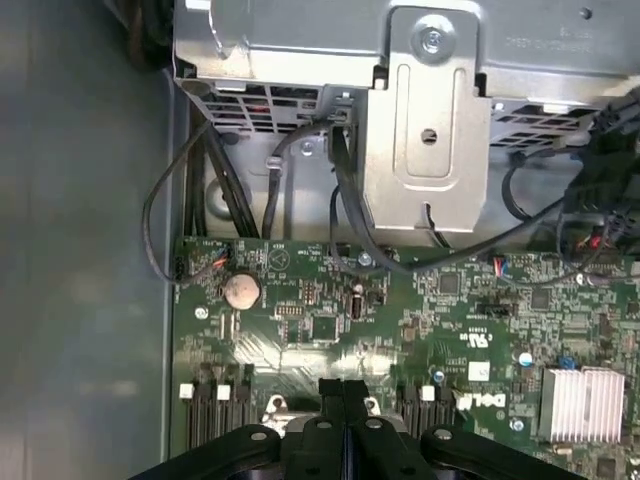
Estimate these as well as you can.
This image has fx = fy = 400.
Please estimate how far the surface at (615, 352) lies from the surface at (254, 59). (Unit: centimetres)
27.2 cm
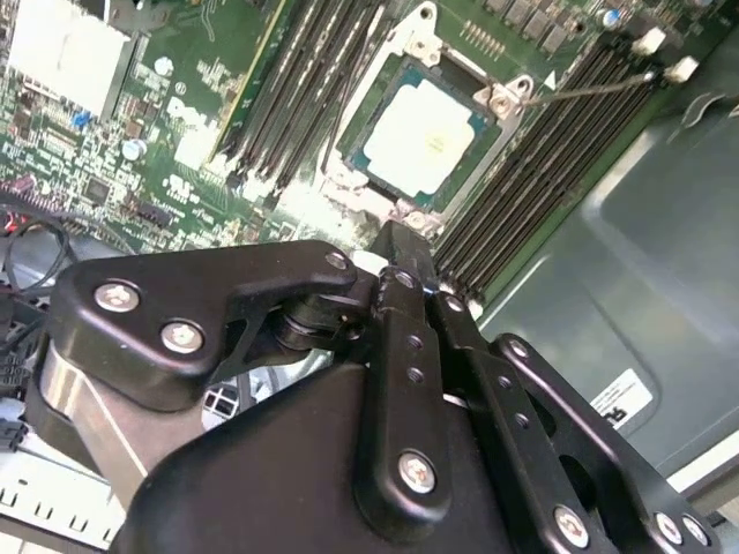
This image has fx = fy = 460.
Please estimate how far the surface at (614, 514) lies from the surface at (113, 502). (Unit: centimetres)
25.1 cm
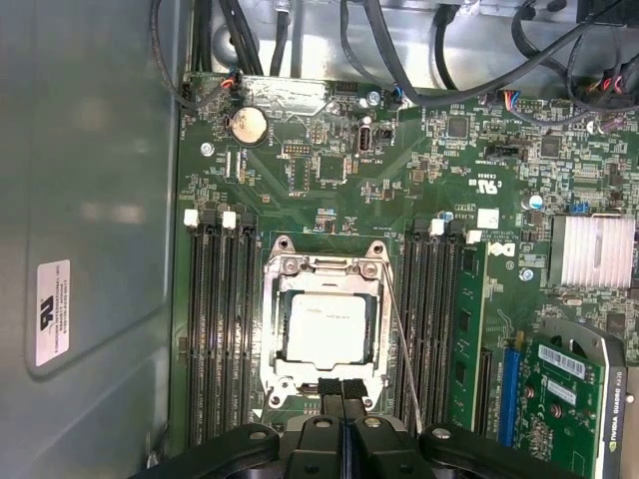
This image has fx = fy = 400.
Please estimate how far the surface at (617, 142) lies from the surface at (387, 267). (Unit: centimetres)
16.4 cm
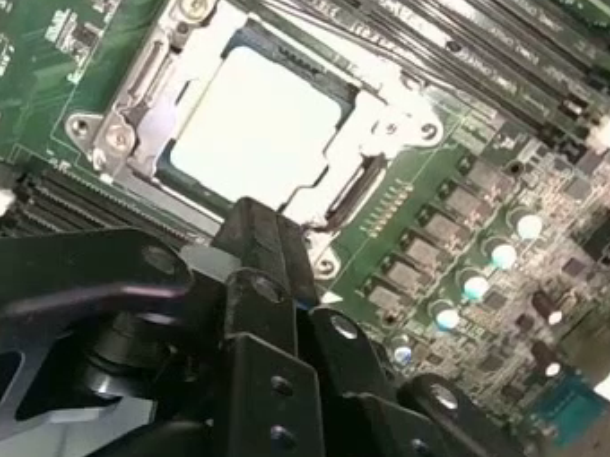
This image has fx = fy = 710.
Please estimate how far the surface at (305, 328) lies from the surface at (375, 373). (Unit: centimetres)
1.5 cm
